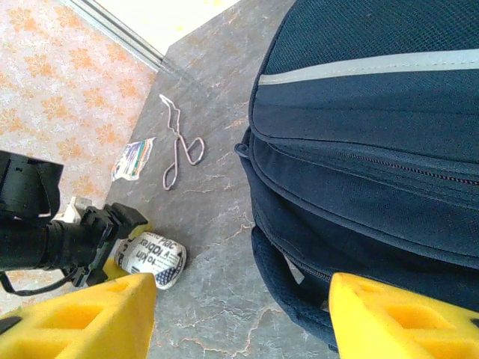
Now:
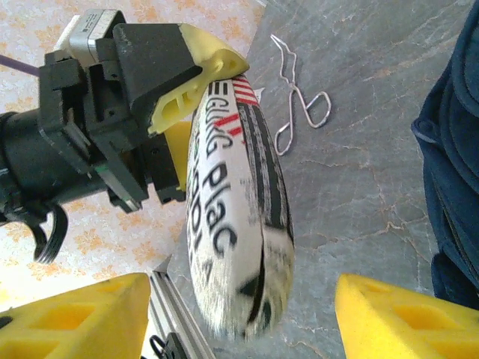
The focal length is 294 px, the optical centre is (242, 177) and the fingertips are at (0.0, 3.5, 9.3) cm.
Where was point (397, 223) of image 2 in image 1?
[247, 224]
